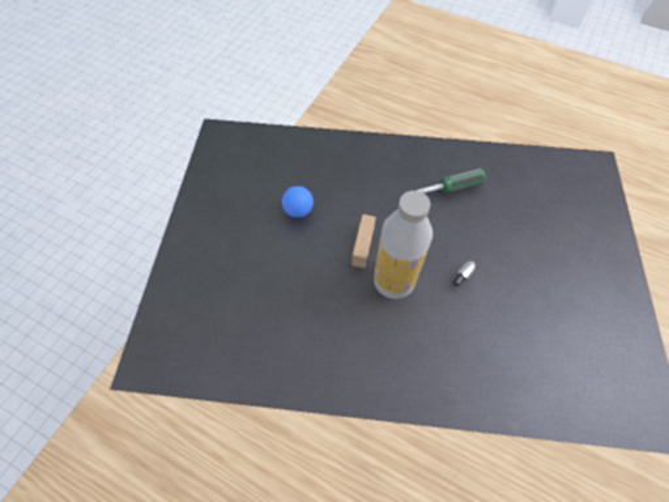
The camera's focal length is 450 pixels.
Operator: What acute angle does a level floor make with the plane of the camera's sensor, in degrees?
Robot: 29
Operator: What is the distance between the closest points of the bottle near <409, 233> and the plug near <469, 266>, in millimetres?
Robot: 48
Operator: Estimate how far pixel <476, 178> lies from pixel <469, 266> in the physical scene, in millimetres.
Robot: 143
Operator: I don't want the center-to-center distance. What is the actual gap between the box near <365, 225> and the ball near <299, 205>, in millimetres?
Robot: 73
